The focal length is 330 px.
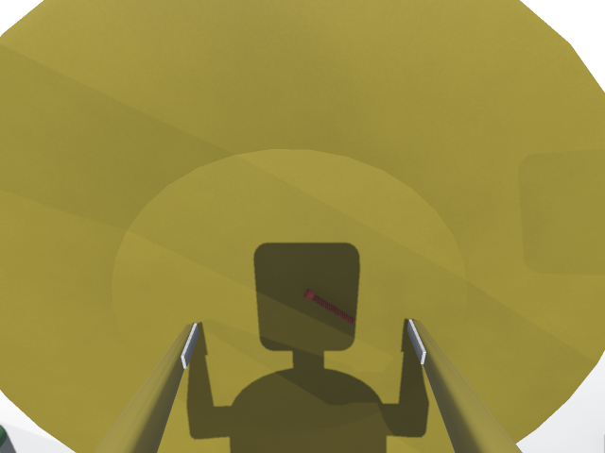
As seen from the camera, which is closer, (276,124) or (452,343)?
(276,124)

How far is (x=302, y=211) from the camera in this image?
0.126m

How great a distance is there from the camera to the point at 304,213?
126 mm

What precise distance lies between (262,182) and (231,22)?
0.050m

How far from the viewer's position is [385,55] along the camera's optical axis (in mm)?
95

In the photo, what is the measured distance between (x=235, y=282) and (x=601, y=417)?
0.216 m

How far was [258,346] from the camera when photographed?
0.155 meters

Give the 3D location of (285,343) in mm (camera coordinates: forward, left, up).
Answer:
(154, 8, -54)

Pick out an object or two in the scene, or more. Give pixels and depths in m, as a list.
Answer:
- bolt (327, 306): 0.141 m
- plate (288, 197): 0.123 m

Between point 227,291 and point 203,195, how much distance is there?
0.043 m

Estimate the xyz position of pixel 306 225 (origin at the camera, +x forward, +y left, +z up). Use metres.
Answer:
(0.128, -0.002, 0.001)

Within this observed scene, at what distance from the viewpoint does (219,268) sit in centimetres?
13.6

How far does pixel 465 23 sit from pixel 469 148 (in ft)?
0.120

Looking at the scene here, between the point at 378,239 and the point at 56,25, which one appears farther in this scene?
the point at 378,239

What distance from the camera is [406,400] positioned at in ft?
0.563

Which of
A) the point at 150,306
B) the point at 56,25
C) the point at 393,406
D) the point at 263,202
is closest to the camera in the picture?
the point at 56,25

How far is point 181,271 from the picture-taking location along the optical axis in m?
0.137

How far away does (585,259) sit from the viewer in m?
0.124
